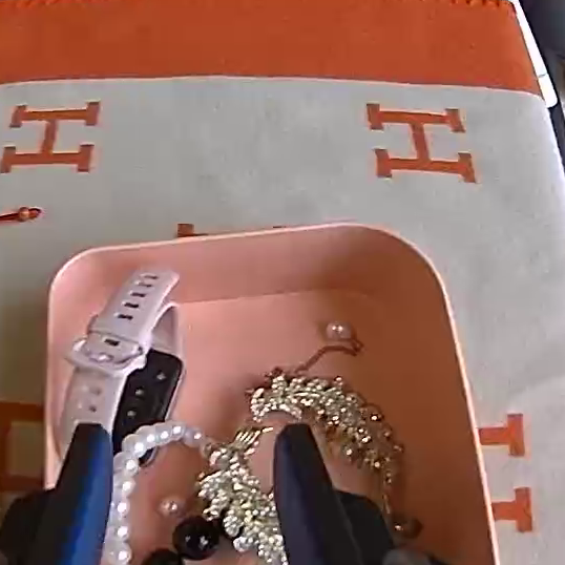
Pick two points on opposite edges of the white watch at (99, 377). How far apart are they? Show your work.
Real span ≈ 5.3 cm
Edge pixels: (59, 425), (169, 295)
Span in the image = sqrt((169 - 59)^2 + (425 - 295)^2) = 170 px
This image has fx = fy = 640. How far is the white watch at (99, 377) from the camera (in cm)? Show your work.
Depth = focal length * real span / span in the image = 640 * 5.3 / 170 = 20.0 cm
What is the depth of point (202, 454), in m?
0.213
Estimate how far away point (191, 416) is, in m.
0.227
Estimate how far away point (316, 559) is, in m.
0.080
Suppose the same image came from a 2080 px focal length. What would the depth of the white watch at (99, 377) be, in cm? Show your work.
Depth = focal length * real span / span in the image = 2080 * 5.3 / 170 = 64.8 cm
